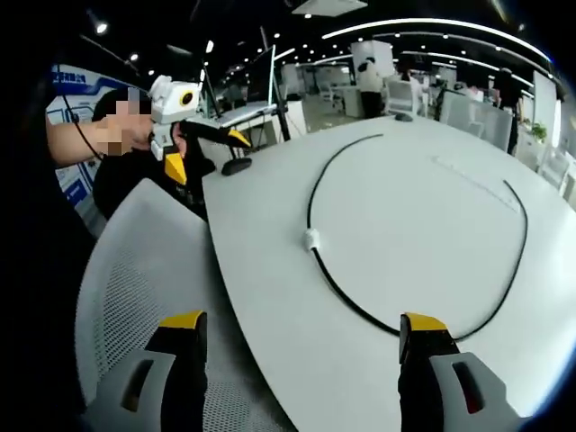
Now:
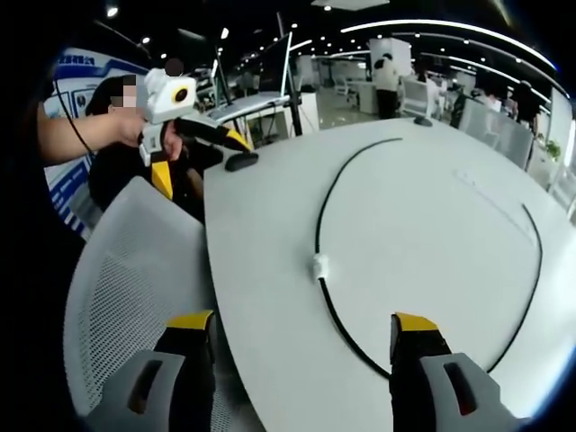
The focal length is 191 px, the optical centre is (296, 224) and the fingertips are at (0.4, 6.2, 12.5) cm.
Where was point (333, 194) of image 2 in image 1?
[321, 184]
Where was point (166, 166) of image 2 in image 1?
[179, 157]
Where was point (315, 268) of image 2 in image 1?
[308, 241]
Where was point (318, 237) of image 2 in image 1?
[309, 217]
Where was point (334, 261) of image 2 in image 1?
[325, 237]
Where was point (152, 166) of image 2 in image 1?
[166, 157]
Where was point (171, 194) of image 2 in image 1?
[185, 181]
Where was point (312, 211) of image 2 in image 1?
[303, 199]
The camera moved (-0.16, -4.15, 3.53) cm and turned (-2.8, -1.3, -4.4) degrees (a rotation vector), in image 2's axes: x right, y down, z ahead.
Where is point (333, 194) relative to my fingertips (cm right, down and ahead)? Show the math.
Match in image 1: (321, 184)
Lens distortion: small
Corrected for the turn = (321, 184) rotated by (2.8, 1.3, 4.4) degrees = (329, 176)
Disparity in y = 176 - 194 = -18 px
Pixels from centre = 176 - 224 = -48 px
Depth = (focal length * move down - pixels from centre * move ahead) / disparity = (191 * (-4.15) - (-48) * 3.53) / (-18) = (-792.65 - (-169.44)) / (-18) = -623.21 / (-18) = 34.6 cm
Right of the camera ≈ 6.9 cm
Down from the camera ≈ -5.4 cm
From the fingertips = (right, down, depth) - fingertips = (6.9, -5.4, 34.6) - (0.4, 6.2, 12.5) = (6.5, -11.6, 22.1) cm
Would the fingertips close on that exact spot? no
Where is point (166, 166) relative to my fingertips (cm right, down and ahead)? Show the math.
Match in image 1: (179, 157)
Lens distortion: too large to triangulate
Depth by eye ≈ 17.3 cm
Right of the camera ≈ -14.9 cm
Down from the camera ≈ -6.5 cm
From the fingertips = (right, down, depth) - fingertips = (-14.9, -6.5, 17.3) - (0.4, 6.2, 12.5) = (-15.3, -12.7, 4.8) cm
Would the fingertips close on that exact spot? no
